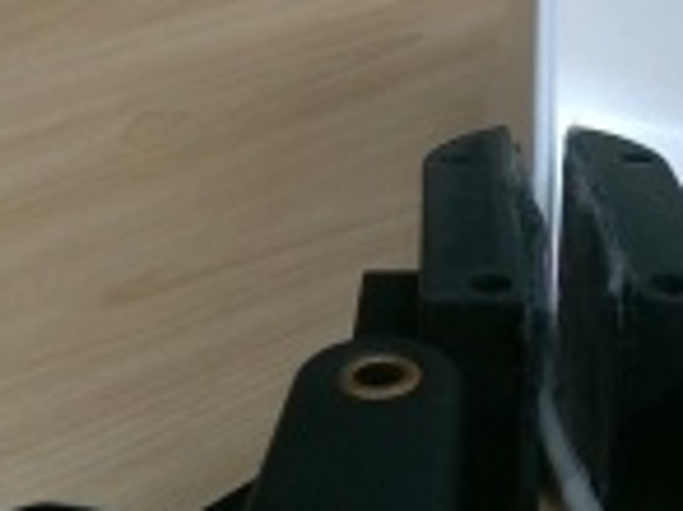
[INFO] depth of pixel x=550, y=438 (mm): 82
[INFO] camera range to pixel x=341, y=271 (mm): 280
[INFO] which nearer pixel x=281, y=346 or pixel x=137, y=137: pixel x=281, y=346
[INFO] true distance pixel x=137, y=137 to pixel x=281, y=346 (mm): 89
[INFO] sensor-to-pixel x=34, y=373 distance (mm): 252
